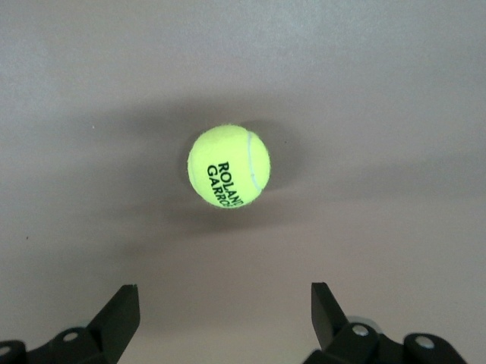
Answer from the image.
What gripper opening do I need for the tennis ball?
2.6 in
